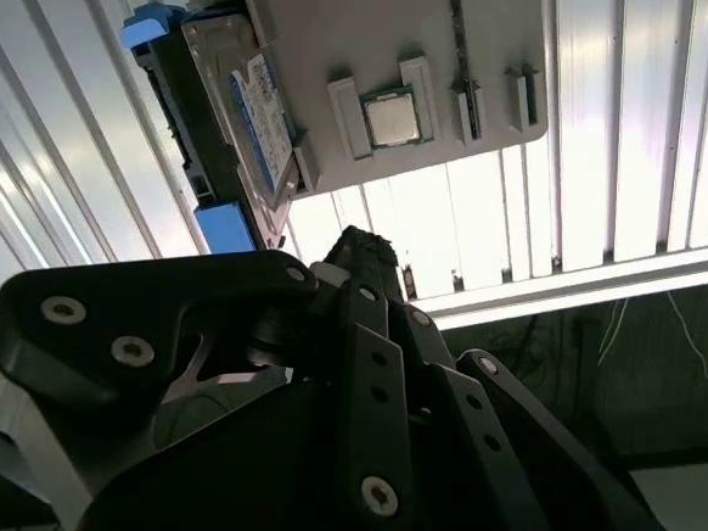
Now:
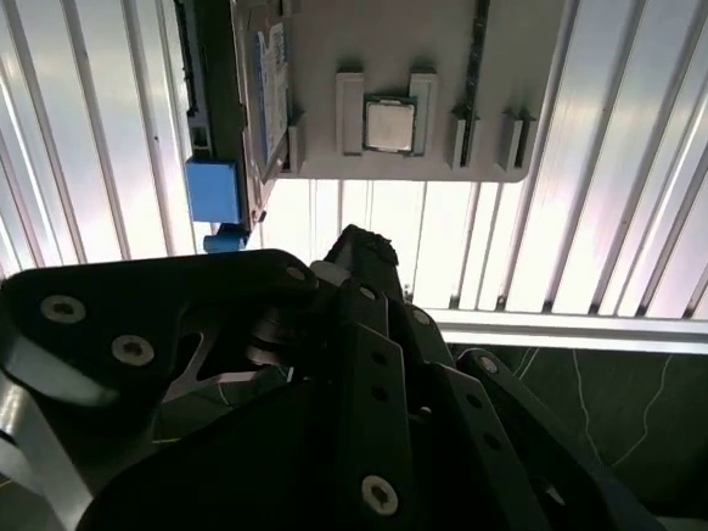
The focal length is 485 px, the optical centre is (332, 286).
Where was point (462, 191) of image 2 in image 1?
[486, 163]
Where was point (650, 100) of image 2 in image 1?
[663, 11]
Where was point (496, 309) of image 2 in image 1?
[554, 273]
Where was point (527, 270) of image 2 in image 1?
[575, 225]
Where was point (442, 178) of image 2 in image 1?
[459, 155]
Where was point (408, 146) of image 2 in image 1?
[415, 134]
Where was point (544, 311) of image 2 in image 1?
[606, 262]
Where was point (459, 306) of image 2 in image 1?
[513, 278]
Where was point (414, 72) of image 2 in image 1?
[401, 61]
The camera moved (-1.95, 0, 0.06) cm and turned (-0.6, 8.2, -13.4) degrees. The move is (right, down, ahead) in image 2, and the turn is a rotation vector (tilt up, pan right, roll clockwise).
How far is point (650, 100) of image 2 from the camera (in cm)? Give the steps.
In image 1: (663, 11)
Lens distortion: small
Corrected for the turn = (663, 11) rotated by (0.6, -8.2, 13.4) degrees = (620, 99)
Disparity in x = 620 − 650 = -30 px
Pixels from centre = 620 − 332 = 288 px
Depth = (focal length × move right − pixels from centre × move ahead) ÷ disparity = (485 × (-1.95) − 288 × 0.06) ÷ (-30) = (-945.75 − 17.28) ÷ (-30) = -963.03 ÷ (-30) = 32.1 cm
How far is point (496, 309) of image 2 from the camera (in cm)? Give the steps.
In image 1: (554, 273)
Lens distortion: small
Corrected for the turn = (554, 273) rotated by (0.6, -8.2, 13.4) degrees = (473, 310)
Disparity in x = 473 − 496 = -23 px
Pixels from centre = 473 − 332 = 141 px
Depth = (focal length × move right − pixels from centre × move ahead) ÷ disparity = (485 × (-1.95) − 141 × 0.06) ÷ (-23) = (-945.75 − 8.46) ÷ (-23) = -954.21 ÷ (-23) = 41.5 cm
